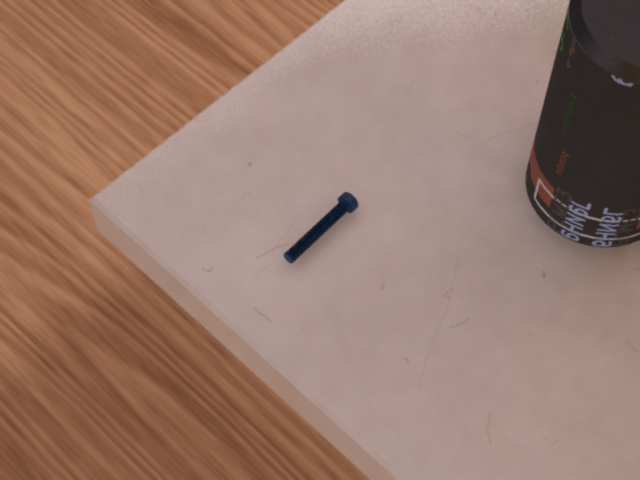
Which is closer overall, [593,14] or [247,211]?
[593,14]

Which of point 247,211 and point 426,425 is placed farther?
point 247,211

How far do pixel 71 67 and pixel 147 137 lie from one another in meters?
0.14

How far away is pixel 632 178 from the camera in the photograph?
499mm

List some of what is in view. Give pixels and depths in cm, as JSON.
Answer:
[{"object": "bolt", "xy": [322, 226], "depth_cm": 54.8}]

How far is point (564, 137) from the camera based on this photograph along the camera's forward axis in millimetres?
500

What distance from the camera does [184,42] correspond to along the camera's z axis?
4.714 ft

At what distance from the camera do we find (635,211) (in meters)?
0.52

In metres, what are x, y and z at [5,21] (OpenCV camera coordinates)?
(-0.371, -0.258, 1.453)

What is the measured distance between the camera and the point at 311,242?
21.48 inches

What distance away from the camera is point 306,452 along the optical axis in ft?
3.86

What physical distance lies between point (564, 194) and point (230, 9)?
0.99 metres

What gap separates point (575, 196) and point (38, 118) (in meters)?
0.96

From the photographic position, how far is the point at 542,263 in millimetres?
546

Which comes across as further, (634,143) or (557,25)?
(557,25)

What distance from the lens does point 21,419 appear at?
3.912 feet

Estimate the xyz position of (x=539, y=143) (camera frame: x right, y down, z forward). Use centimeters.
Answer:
(9.4, -4.1, 52.8)

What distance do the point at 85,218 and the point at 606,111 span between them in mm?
916
